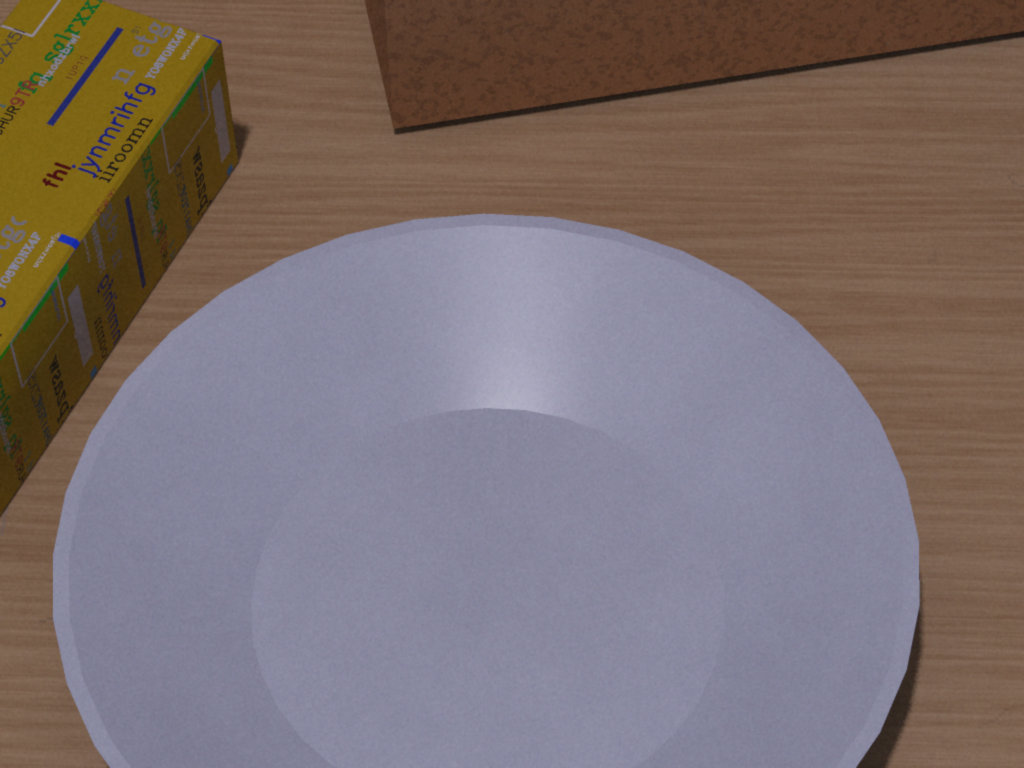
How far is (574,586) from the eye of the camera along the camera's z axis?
1.769 feet

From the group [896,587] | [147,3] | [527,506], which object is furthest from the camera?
[147,3]

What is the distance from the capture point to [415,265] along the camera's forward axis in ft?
1.86

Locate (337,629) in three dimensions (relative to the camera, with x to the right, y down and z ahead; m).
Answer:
(-0.033, 0.047, 0.534)

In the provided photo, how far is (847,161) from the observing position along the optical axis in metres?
0.61

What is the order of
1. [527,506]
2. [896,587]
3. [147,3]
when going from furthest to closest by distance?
[147,3]
[527,506]
[896,587]

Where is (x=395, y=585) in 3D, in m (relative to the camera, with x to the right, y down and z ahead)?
(-0.022, 0.039, 0.540)

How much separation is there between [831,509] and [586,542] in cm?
4.8

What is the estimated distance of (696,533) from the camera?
21.49 inches

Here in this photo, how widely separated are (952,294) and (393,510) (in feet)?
0.42

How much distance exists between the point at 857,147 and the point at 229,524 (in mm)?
165

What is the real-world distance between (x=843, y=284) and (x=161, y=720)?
17.4 centimetres

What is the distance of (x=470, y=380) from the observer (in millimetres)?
565

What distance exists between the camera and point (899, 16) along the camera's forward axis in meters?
0.61

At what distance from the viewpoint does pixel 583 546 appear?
544mm

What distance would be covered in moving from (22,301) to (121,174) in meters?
0.04

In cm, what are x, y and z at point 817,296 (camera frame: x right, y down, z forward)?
(6.4, -1.8, 58.5)

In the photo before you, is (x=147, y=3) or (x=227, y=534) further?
(x=147, y=3)

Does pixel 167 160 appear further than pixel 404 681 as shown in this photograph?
Yes

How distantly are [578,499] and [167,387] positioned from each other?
0.273 feet

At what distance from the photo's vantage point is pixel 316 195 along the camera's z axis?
603 mm

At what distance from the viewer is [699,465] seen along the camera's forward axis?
55.2 centimetres

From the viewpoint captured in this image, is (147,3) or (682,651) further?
(147,3)
